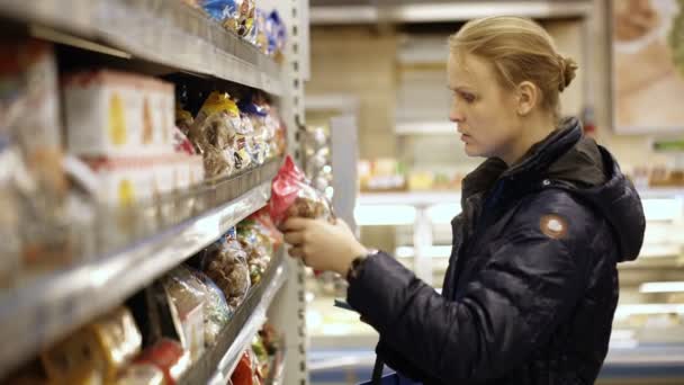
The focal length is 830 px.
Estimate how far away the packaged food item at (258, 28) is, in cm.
224.6
